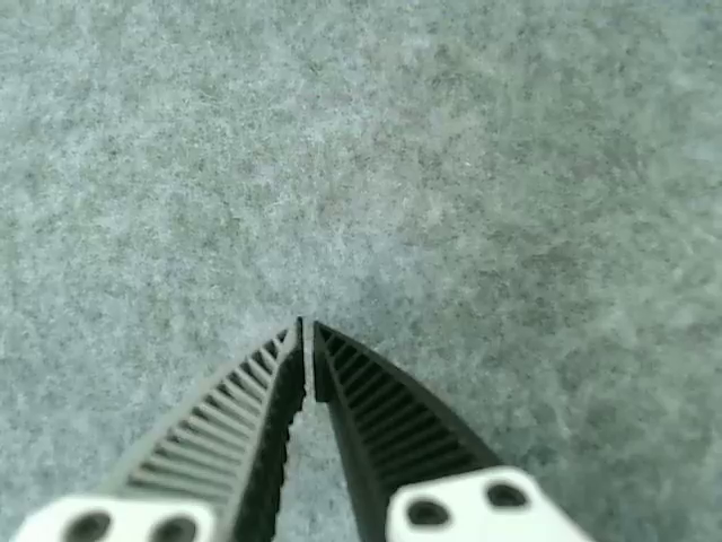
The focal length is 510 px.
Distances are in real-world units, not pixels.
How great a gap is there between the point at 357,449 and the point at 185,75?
0.14 metres

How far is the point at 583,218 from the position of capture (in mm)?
152

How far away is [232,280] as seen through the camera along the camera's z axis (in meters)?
0.16

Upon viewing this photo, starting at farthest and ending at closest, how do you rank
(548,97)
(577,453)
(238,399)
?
(548,97) → (577,453) → (238,399)

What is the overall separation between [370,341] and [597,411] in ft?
0.21

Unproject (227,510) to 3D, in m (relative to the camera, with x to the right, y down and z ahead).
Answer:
(-0.019, 0.034, 0.073)

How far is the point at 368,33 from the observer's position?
171 mm

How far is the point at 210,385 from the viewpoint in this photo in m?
0.10

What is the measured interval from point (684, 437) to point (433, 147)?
4.25 inches

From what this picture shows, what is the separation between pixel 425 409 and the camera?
0.10m

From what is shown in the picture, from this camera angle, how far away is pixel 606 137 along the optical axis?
156 millimetres

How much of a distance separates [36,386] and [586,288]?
0.17 metres

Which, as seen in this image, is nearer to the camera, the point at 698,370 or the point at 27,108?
the point at 698,370

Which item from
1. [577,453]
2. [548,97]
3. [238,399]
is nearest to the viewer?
[238,399]

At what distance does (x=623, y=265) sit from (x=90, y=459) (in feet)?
0.54

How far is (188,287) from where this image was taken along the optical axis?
15.8 centimetres

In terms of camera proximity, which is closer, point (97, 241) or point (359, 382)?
point (359, 382)

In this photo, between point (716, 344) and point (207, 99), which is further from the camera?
point (207, 99)

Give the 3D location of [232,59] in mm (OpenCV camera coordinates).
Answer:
(-43, -72, 173)

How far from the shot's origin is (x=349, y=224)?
0.517 feet

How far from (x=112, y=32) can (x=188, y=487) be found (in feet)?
0.55

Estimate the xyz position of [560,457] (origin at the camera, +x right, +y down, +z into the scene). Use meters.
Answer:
(0.054, 0.050, 0.139)

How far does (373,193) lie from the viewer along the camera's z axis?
0.521 ft
